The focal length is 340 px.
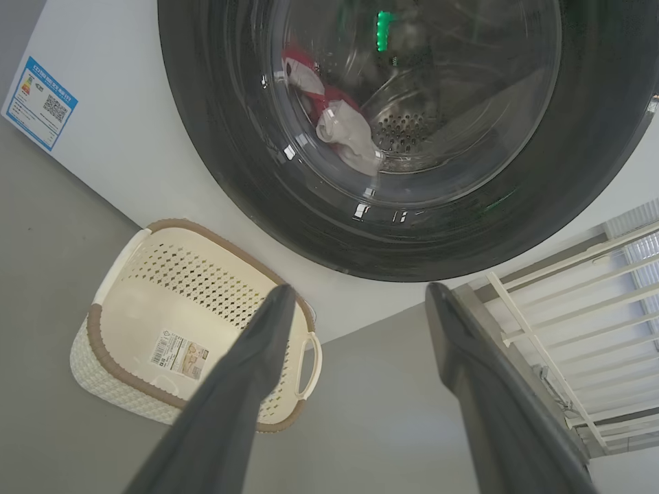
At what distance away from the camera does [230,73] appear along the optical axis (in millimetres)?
367

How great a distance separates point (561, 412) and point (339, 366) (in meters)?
2.05

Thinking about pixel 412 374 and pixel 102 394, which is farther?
pixel 412 374

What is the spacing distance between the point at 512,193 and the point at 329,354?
0.57 meters

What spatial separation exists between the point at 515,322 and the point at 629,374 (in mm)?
778

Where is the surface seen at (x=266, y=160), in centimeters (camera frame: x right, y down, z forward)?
(-7.3, -10.2, 41.2)

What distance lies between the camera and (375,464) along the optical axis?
0.73 meters

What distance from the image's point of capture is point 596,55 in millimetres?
283

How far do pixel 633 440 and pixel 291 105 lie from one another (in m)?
3.07

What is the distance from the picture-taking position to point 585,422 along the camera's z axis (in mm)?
2006

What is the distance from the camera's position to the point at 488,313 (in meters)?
1.71

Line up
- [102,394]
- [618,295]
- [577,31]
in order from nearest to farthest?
[577,31]
[102,394]
[618,295]

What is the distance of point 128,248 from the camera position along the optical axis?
37.5 centimetres

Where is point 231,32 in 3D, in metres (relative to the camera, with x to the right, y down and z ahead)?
(-0.096, -0.212, 0.348)

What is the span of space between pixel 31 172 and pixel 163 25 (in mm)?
324

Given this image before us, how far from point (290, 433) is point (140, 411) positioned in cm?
29.0

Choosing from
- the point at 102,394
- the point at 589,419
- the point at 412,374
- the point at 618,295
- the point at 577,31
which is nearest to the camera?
the point at 577,31

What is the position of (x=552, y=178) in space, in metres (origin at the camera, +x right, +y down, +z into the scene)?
(0.240, -0.074, 0.342)

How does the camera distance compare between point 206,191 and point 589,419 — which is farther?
point 589,419

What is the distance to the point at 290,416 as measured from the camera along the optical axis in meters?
0.45

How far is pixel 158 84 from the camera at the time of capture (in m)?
0.41

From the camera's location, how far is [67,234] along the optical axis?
0.50 metres

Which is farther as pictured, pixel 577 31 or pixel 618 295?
pixel 618 295
